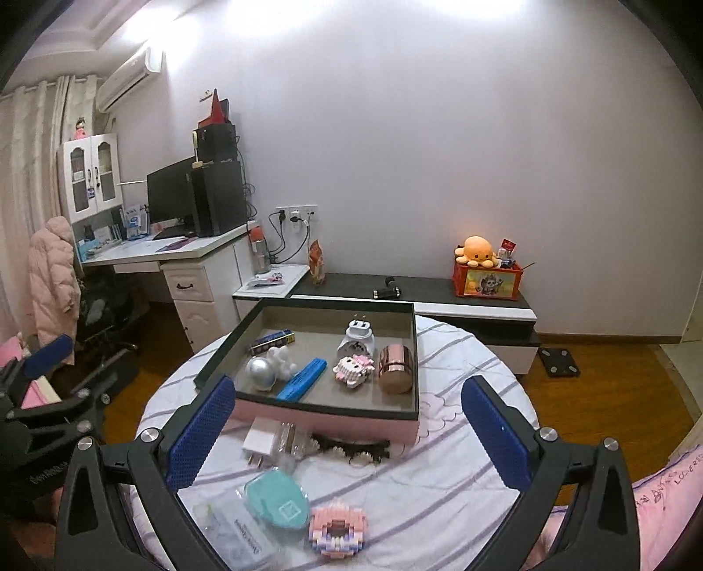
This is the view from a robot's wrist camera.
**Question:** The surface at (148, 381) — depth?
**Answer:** About 1.315 m from the camera.

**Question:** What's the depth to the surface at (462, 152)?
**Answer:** Roughly 1.099 m from the viewpoint.

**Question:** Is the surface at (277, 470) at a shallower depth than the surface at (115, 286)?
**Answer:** yes

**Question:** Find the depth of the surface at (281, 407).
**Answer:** 0.282 m, roughly.

